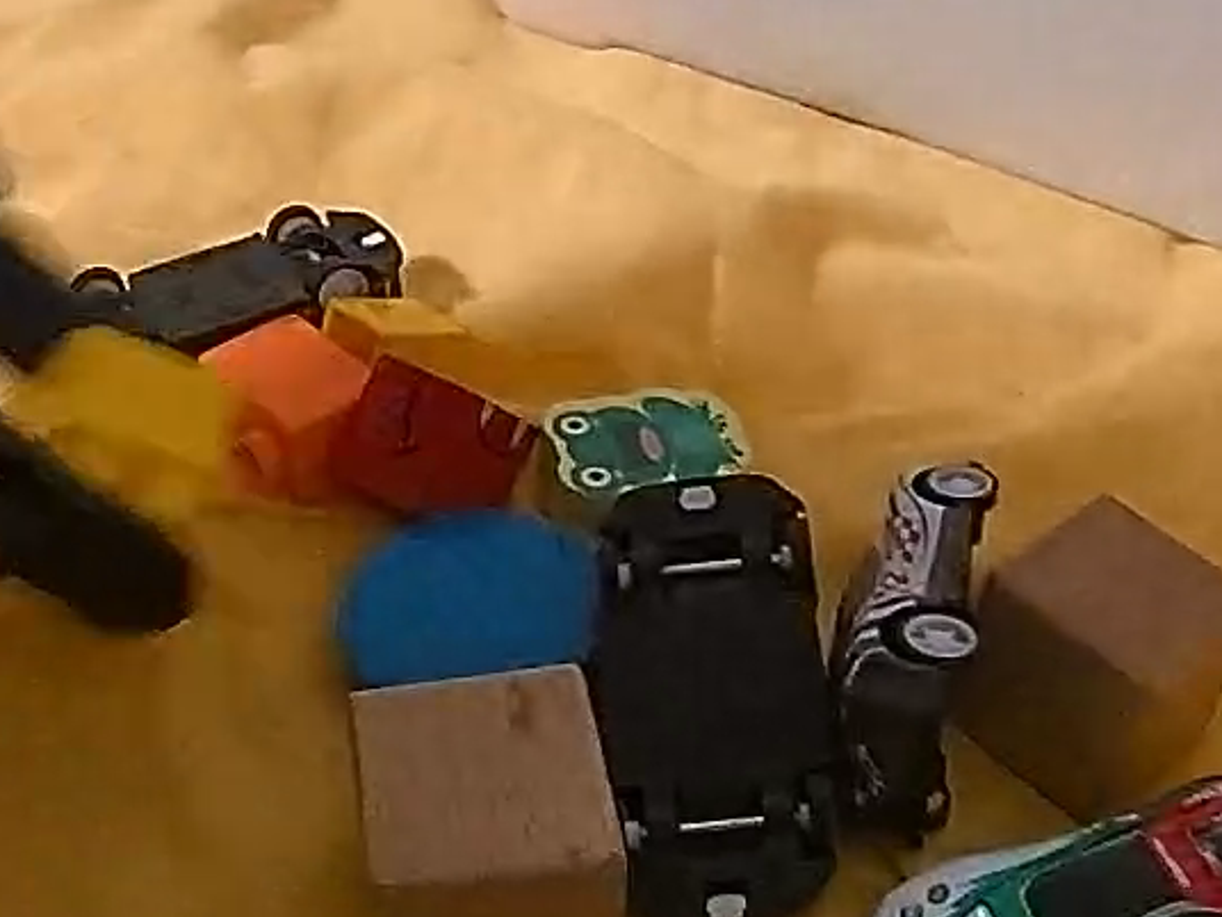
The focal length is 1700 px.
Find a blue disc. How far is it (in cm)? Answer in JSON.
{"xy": [466, 601], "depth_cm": 22.6}
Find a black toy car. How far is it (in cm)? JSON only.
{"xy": [717, 692], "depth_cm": 20.8}
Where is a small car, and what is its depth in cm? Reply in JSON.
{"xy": [910, 623], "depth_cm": 19.9}
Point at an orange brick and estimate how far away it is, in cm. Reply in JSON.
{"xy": [295, 407], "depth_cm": 24.2}
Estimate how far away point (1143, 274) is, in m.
0.31
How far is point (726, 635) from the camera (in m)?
0.21
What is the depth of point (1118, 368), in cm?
28.6
